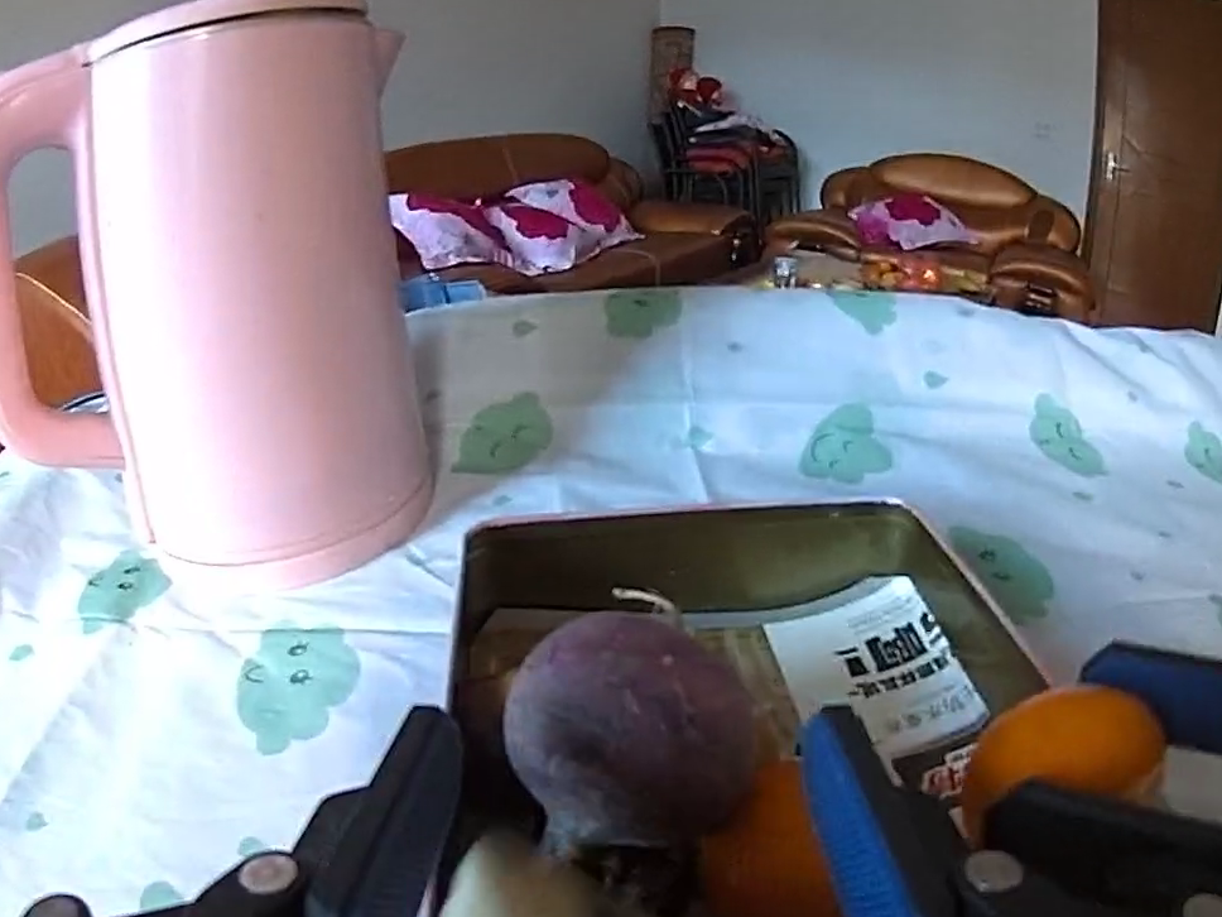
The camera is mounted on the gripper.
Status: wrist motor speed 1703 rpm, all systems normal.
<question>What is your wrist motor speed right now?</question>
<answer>1703 rpm</answer>
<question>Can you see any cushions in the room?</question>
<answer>Yes, there are white and pink cushions on the brown sofas.</answer>
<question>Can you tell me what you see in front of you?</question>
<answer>I see a table with a patterned white cloth, a pink kettle and an open tin with fruit by my gripper, with brown sofas and a door in the background.</answer>
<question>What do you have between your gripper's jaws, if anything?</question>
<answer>A round purple fruit is between my gripper's jaws.</answer>
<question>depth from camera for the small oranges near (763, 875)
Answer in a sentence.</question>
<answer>It's about 14.2 centimeters away.</answer>
